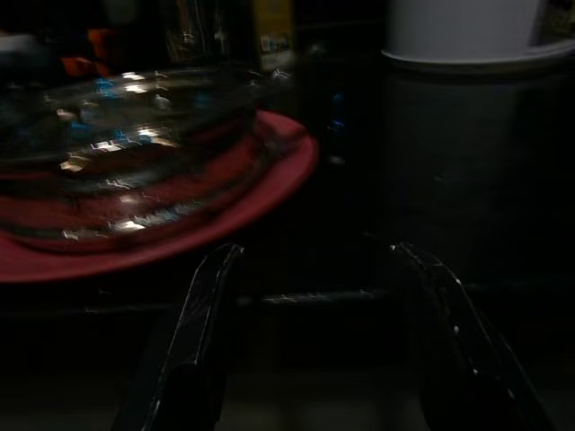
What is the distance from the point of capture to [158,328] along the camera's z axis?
0.237ft

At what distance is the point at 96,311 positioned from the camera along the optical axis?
0.477 feet

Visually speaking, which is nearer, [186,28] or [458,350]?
[458,350]

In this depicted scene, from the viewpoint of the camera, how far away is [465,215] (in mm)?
175

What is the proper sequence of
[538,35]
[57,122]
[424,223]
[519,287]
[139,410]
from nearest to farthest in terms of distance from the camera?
[139,410] → [519,287] → [424,223] → [57,122] → [538,35]

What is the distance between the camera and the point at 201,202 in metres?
0.168

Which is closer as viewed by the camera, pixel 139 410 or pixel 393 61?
pixel 139 410

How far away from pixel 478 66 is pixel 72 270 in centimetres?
44.2

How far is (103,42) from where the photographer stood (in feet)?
1.557

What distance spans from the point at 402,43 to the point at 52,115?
41.0 cm

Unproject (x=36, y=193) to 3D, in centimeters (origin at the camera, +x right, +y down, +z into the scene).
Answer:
(-11.0, -0.8, 15.8)

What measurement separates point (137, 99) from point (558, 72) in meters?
0.431

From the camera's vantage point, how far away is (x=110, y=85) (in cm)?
24.8

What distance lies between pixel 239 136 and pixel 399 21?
374mm

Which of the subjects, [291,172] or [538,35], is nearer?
[291,172]

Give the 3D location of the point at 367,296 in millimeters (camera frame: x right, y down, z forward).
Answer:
(29, 31, 136)

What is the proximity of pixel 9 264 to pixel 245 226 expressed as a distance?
0.104m

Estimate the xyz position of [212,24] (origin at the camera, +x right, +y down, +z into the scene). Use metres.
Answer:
(-0.088, -0.214, 0.414)

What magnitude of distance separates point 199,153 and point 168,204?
1.10 inches

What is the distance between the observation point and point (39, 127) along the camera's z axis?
0.200 m

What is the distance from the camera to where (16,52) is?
1.306ft

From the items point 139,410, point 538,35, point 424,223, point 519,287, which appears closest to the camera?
point 139,410

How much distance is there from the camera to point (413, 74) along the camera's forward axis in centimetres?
45.1
